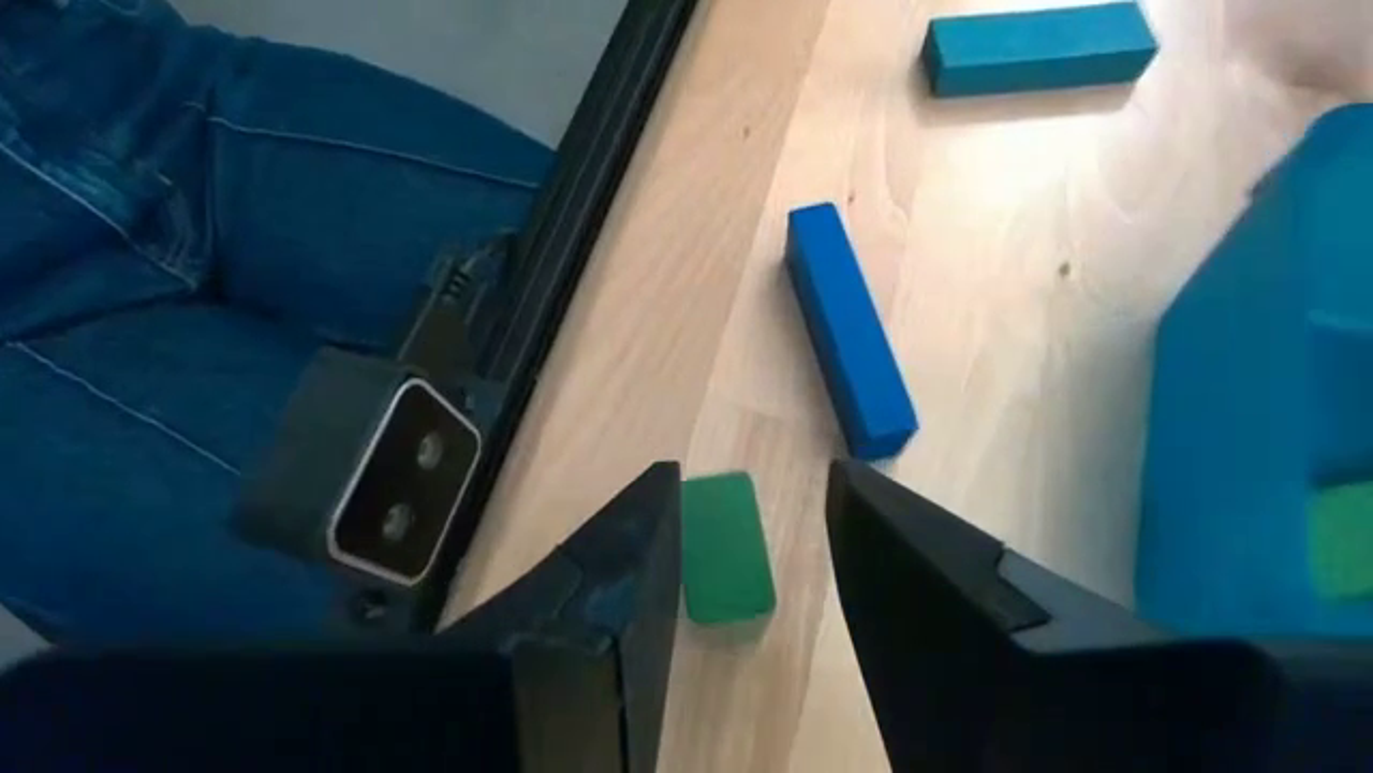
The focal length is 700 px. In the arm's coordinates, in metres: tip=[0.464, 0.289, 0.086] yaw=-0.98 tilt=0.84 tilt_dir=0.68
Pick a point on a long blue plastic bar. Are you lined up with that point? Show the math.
Long blue plastic bar: at (850, 325)
Spot straight below the gripper: (754, 588)
Gap right in the picture ≈ 0.027 m
Gap up in the picture ≈ 0.066 m
Picture right, in the arm's axes = (cos(yaw), sin(yaw)) = (cos(-0.98), sin(-0.98)) = (0.557, -0.830)
Picture up, in the arm's axes = (-sin(yaw), cos(yaw)) = (0.830, 0.557)
Move = gap right * picture right + gap up * picture up = 0.027 * (0.557, -0.830) + 0.066 * (0.830, 0.557) = (0.070, 0.014) m
Goal = tip + move = (0.464, 0.289) + (0.070, 0.014) = (0.534, 0.303) m
Length of the move = sqrt(0.070^2 + 0.014^2) = 0.071 m
Lined up (within 0.02 m)? 0.071 >= 0.02, so no
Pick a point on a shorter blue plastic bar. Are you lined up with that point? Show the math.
Shorter blue plastic bar: at (1037, 50)
Spot straight below the gripper: (754, 588)
Gap right in the picture ≈ 0.101 m
Gap up in the picture ≈ 0.173 m
Picture right, in the arm's axes = (cos(yaw), sin(yaw)) = (cos(-0.98), sin(-0.98)) = (0.557, -0.830)
Picture up, in the arm's axes = (-sin(yaw), cos(yaw)) = (0.830, 0.557)
Move = gap right * picture right + gap up * picture up = 0.101 * (0.557, -0.830) + 0.173 * (0.830, 0.557) = (0.200, 0.013) m
Goal = tip + move = (0.464, 0.289) + (0.200, 0.013) = (0.664, 0.302) m
Length of the move = sqrt(0.200^2 + 0.013^2) = 0.200 m
Lined up (within 0.02 m)? 0.200 >= 0.02, so no
